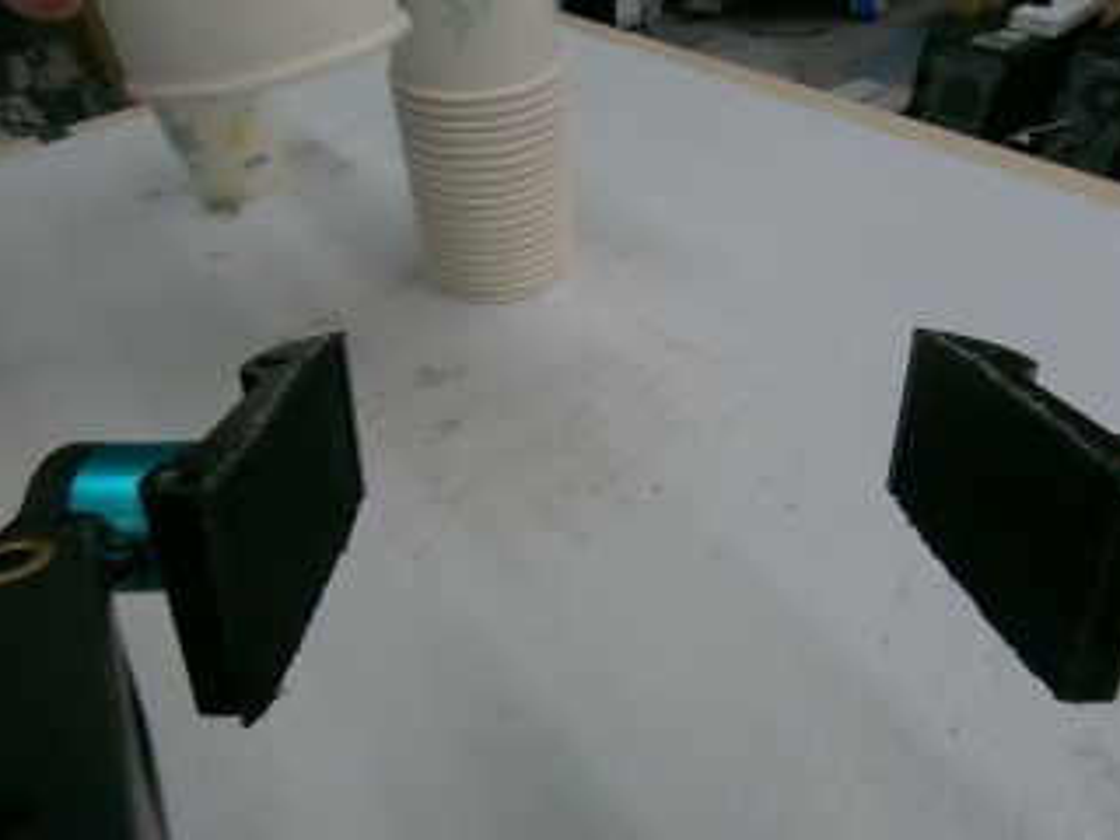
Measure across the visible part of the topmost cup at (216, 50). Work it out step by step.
Real span ≈ 5.6 cm
Edges: (117, 50), (369, 50)
Span in the image = 369 - 117 = 252 px
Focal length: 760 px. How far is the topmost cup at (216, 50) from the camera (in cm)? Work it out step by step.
Distance from the camera = focal length · real span / span in the image = 760 · 5.6 / 252 = 16.9 cm
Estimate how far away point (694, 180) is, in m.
0.42
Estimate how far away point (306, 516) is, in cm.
9.4
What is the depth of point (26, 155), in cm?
49.0
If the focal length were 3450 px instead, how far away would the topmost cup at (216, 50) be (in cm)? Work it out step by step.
Distance from the camera = focal length · real span / span in the image = 3450 · 5.6 / 252 = 76.7 cm
